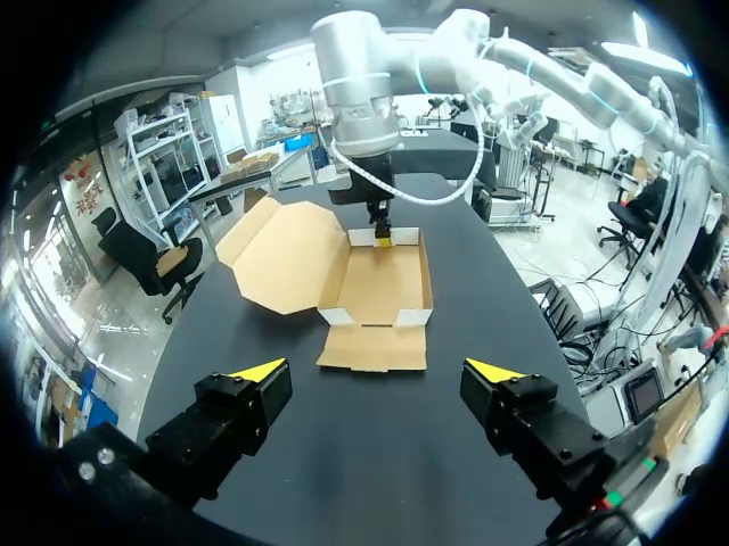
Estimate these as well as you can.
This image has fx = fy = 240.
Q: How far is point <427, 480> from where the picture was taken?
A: Depth: 0.183 m.
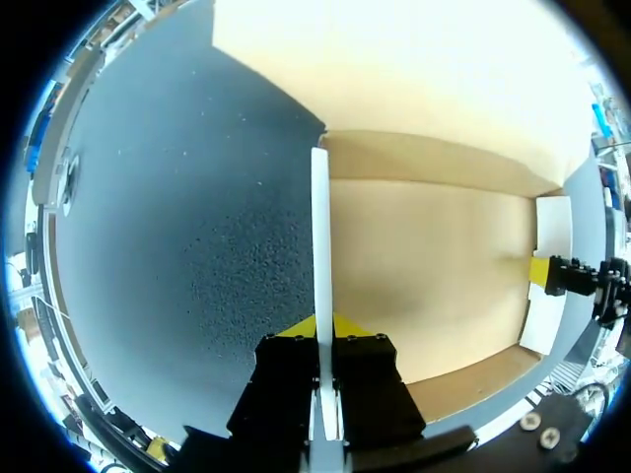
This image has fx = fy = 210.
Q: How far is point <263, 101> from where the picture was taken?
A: Depth: 0.106 m.
